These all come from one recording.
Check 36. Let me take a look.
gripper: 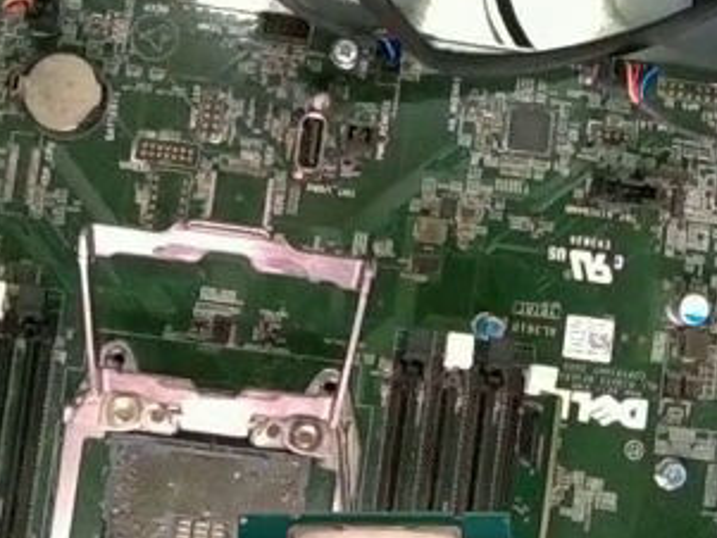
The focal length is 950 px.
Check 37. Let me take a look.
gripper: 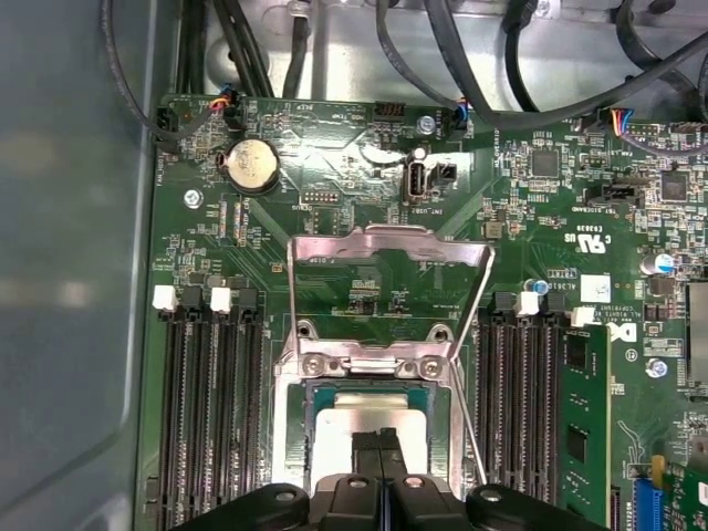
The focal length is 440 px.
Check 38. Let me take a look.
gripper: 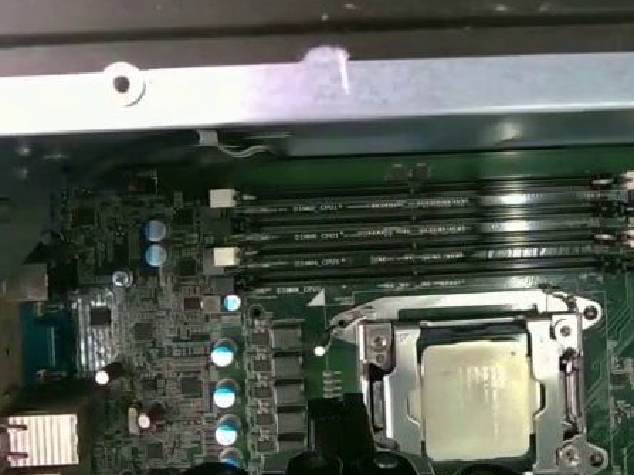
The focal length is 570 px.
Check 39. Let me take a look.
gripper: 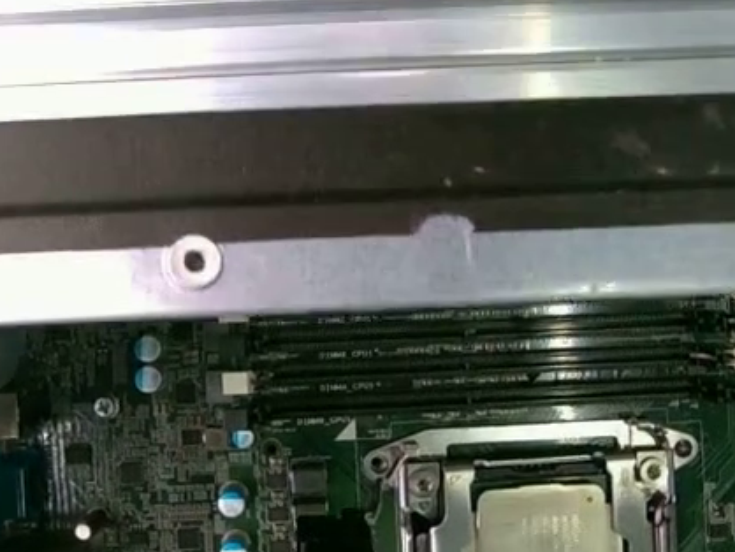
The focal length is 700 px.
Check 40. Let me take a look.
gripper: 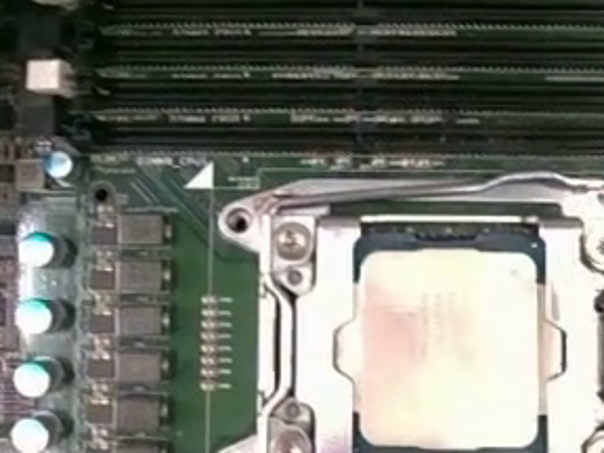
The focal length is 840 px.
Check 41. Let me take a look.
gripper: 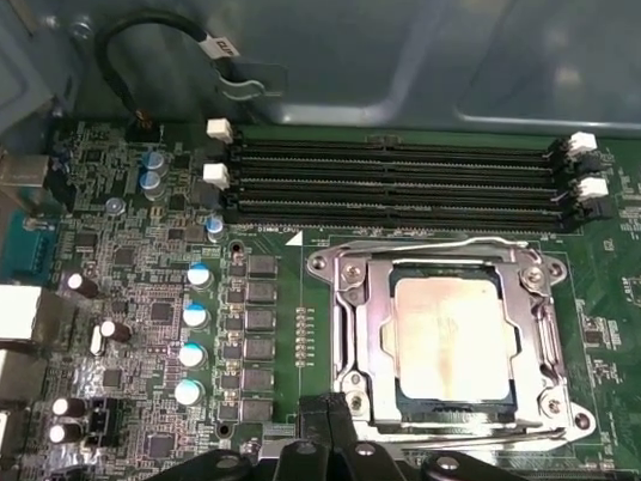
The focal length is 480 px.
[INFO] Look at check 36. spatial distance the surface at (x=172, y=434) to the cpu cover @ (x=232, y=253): 4.9 cm
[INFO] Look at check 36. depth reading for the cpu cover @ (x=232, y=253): 24.6 cm
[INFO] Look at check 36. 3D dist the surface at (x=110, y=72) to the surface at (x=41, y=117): 2.2 cm
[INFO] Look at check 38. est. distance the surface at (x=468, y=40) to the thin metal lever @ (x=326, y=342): 16.4 cm
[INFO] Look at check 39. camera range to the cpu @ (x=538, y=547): 21.1 cm
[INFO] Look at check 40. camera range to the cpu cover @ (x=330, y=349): 18.3 cm
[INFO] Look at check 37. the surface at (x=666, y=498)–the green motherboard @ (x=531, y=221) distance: 11.9 cm
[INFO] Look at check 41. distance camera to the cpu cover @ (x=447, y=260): 18.4 cm
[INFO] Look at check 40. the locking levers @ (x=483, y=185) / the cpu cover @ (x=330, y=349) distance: 5.1 cm
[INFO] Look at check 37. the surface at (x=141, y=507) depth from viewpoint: 16.8 cm
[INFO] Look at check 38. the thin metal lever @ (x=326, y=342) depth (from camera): 21.4 cm
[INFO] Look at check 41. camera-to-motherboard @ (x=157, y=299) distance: 17.5 cm
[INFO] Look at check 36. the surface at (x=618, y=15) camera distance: 27.1 cm
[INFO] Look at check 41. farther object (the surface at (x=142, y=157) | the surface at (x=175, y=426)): The surface at (x=142, y=157)
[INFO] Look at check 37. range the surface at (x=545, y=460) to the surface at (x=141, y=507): 16.0 cm
